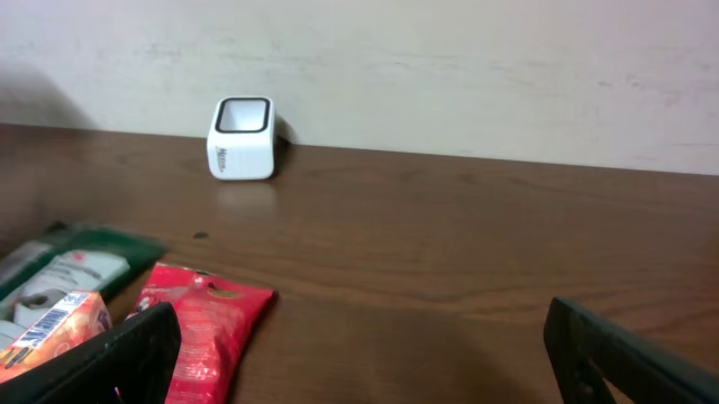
How far across, left or right, is the red snack bag seen at (218, 304) from the jaws? A rough figure will do.
=> 4 in to the left
tcp to the red snack bag seen at (218, 304) along the approach axis, how far
A rough figure will do.
=> ~6 in
